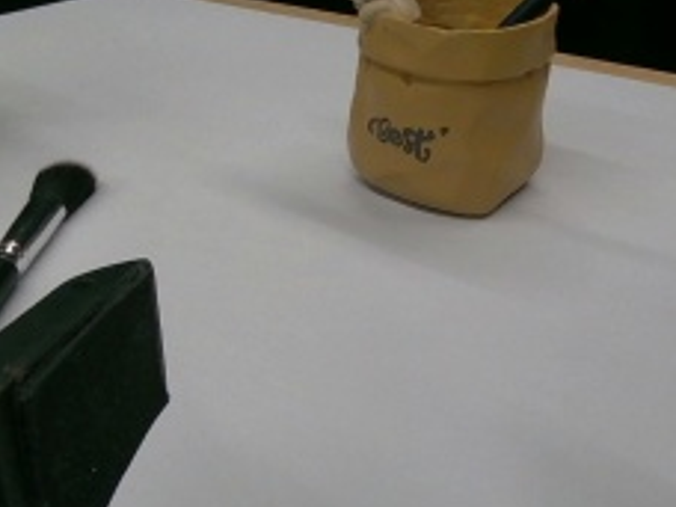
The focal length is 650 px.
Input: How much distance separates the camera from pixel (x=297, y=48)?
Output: Approx. 48.7 cm.
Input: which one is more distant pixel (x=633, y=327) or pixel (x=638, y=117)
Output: Pixel (x=638, y=117).
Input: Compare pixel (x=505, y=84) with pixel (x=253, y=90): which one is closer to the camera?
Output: Pixel (x=505, y=84).
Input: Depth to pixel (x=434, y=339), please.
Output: Approx. 20.6 cm.
